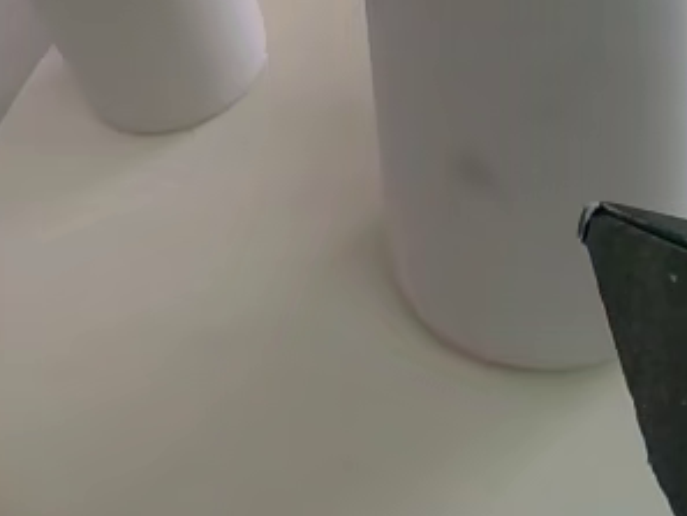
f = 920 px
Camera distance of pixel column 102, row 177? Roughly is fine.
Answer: 0.34 m
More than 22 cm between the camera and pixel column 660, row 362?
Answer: No
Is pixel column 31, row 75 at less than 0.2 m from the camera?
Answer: No
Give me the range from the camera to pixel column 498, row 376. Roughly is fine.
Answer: 0.26 m
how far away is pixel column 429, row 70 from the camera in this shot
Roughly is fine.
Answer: 0.18 m
